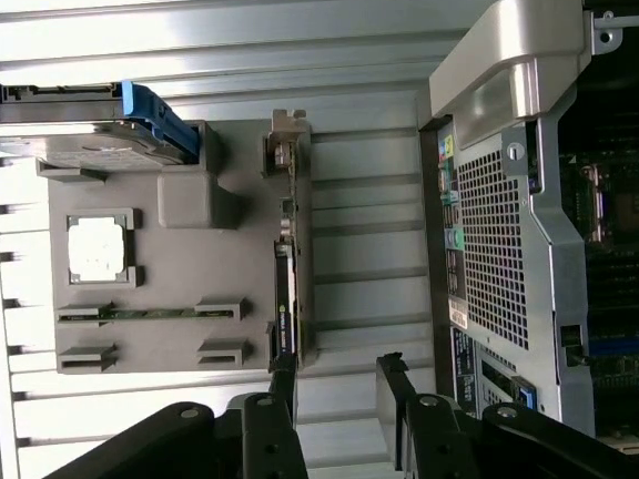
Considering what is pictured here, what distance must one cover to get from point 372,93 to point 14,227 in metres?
0.325

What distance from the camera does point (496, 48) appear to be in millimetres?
211

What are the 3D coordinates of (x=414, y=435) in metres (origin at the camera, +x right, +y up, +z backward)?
(0.020, -0.041, -0.091)

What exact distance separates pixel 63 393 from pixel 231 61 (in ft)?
1.048

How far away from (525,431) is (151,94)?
0.209m

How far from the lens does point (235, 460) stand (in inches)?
3.93

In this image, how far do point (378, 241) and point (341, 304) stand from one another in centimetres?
6.2

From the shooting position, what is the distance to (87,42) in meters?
0.363

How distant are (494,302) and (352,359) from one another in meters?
0.143

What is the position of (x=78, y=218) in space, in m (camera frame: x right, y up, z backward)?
(-0.194, 0.016, -0.346)

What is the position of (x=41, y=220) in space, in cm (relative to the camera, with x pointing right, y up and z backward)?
(-23.6, 1.6, -36.5)

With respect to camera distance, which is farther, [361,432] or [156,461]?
[361,432]

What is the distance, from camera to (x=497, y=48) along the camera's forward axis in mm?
211

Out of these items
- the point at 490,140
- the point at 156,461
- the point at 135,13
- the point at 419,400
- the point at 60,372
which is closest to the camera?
the point at 156,461

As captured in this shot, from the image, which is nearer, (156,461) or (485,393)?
(156,461)

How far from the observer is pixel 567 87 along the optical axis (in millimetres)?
206

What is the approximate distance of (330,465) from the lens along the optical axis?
37.4 cm

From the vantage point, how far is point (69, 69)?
0.364m

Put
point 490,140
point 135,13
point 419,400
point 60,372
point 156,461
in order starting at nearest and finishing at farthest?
point 156,461, point 419,400, point 490,140, point 60,372, point 135,13

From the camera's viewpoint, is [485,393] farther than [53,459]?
No

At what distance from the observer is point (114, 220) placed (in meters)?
0.347

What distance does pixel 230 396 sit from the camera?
0.374 m

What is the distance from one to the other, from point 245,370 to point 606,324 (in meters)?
0.301
